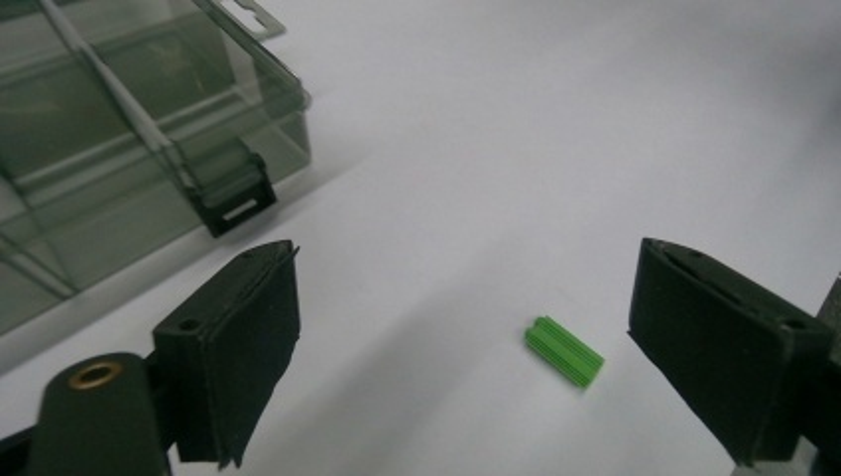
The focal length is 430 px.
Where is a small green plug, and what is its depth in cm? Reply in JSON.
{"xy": [564, 352], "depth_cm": 14.3}
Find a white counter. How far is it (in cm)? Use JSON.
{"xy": [556, 129], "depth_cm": 21.1}
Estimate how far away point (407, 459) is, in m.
0.126
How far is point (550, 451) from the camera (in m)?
0.131
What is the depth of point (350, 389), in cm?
13.5
